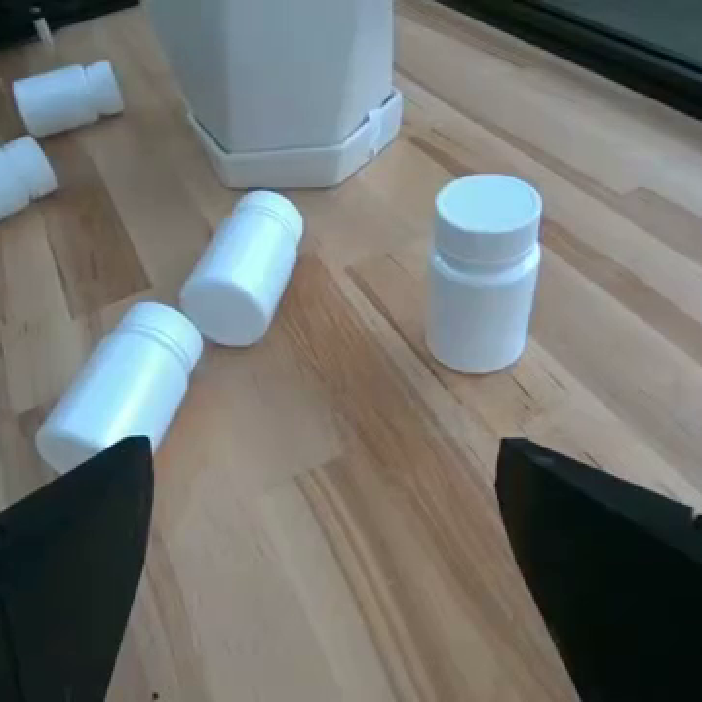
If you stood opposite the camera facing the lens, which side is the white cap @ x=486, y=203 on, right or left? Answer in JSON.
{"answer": "left"}
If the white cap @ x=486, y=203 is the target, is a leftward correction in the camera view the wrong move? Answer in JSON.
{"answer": "yes"}
